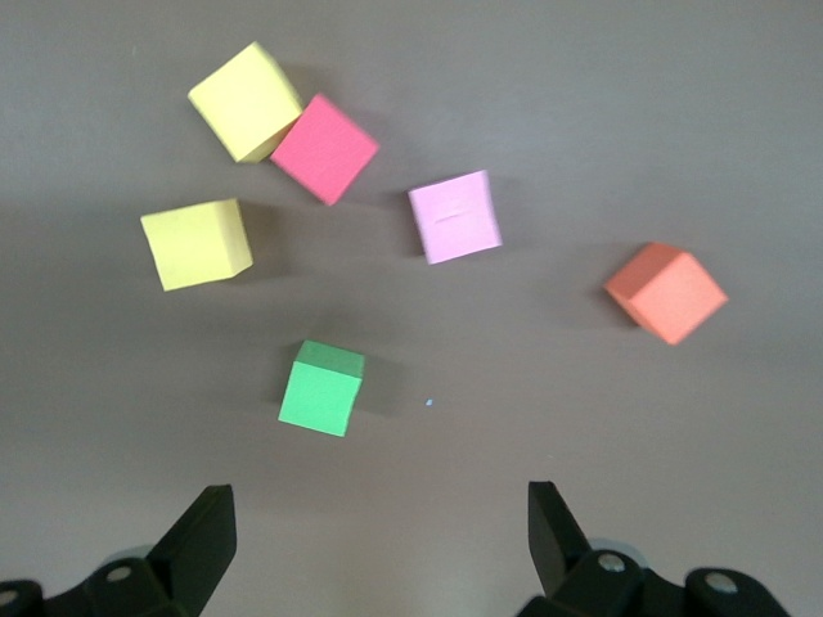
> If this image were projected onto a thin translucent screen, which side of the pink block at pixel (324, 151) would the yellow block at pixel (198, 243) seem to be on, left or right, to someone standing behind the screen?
right
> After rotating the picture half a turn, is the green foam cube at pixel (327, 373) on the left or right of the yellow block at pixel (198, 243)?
left
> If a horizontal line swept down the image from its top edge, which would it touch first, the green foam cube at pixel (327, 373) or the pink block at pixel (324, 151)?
the pink block
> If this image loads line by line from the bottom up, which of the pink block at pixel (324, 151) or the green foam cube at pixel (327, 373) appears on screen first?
the green foam cube
